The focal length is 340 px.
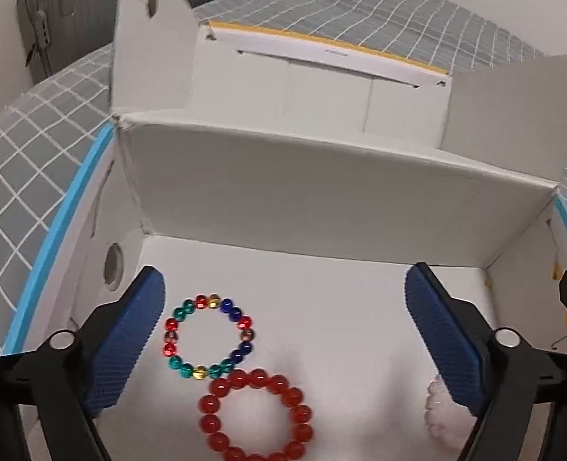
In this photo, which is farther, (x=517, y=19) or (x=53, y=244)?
(x=517, y=19)

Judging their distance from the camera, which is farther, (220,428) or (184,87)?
(184,87)

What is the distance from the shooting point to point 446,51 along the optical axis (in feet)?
2.312

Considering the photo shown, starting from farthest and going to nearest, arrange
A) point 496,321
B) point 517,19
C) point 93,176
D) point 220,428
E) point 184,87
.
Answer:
1. point 517,19
2. point 184,87
3. point 496,321
4. point 220,428
5. point 93,176

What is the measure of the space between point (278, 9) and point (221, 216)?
2.169 ft

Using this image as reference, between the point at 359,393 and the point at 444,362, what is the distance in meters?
0.166

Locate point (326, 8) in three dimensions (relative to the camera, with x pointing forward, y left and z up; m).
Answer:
(0.742, -0.114, 0.567)

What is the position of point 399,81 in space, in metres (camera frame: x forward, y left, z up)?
(0.398, -0.152, 0.190)

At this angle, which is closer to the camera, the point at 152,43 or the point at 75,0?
the point at 152,43

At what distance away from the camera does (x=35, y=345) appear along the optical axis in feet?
0.378

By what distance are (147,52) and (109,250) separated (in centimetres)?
14.5

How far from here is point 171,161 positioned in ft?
0.683

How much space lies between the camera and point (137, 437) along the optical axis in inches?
7.29

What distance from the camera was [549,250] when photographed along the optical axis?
218 mm

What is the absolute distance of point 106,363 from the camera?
0.074 meters

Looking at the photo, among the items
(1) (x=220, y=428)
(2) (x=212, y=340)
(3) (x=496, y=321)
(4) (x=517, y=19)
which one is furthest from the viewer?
(4) (x=517, y=19)

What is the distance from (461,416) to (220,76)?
1.412 ft

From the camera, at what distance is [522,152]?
262mm

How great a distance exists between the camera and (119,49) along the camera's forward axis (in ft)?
0.559

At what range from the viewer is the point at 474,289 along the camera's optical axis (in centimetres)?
29.2

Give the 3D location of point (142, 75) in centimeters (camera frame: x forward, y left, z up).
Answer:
(21.2, 10.2, 10.8)

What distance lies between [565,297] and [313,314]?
0.595 feet

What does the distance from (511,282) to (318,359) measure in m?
0.190
